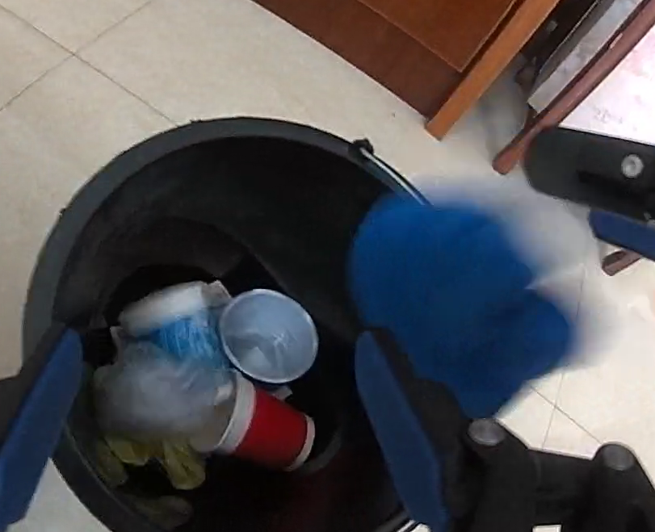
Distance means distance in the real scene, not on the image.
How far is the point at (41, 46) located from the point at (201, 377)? 487 mm.
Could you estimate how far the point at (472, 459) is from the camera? 80 mm.
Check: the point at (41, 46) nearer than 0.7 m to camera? Yes.
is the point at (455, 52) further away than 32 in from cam No.
